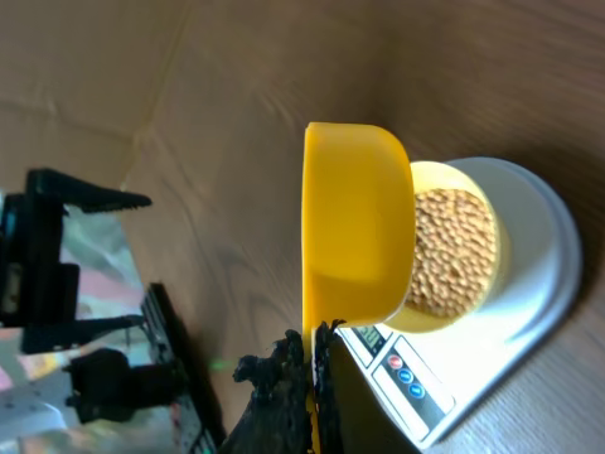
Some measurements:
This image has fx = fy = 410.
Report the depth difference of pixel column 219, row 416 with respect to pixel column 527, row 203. 0.294 m
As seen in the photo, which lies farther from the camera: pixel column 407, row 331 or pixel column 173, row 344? pixel column 173, row 344
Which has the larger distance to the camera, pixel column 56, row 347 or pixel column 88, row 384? pixel column 88, row 384
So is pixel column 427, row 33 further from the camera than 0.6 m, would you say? no
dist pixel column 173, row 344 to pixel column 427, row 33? 0.556 m
